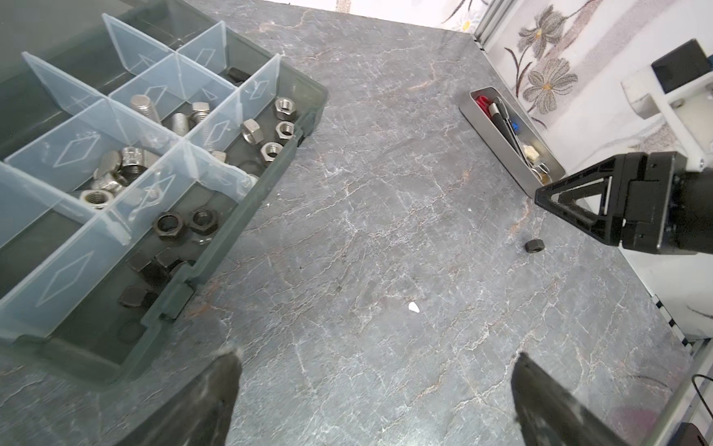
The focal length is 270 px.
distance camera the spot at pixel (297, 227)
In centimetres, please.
28.7
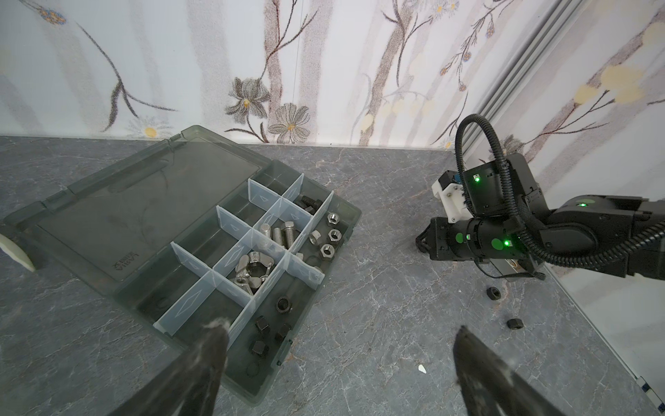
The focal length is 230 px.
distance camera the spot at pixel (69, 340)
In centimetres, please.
25.8
